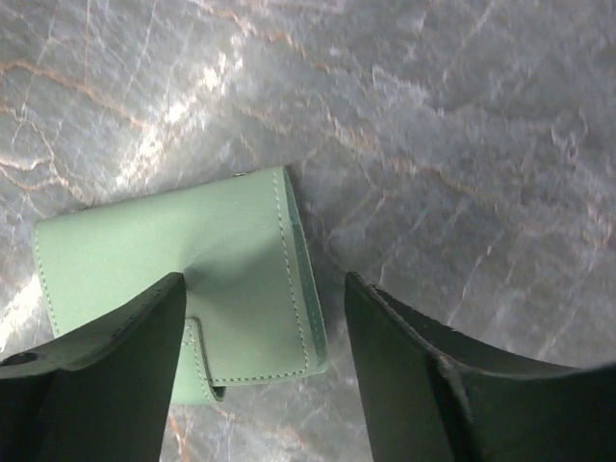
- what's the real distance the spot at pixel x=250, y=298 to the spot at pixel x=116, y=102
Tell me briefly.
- Looks like 9.0 cm.
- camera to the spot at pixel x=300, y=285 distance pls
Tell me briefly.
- 14.6 cm.
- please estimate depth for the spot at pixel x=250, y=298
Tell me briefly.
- It's about 14.8 cm away.
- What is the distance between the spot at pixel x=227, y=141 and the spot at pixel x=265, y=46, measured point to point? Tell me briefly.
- Roughly 3.5 cm in a straight line.
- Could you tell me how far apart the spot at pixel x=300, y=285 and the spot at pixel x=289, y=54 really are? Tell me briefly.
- About 8.0 cm, straight-line.
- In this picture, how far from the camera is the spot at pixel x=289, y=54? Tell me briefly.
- Estimated at 14.2 cm.
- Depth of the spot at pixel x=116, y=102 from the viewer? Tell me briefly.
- Maybe 15.1 cm.
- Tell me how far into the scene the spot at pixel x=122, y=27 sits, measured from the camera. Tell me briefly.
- It's about 14.4 cm away.
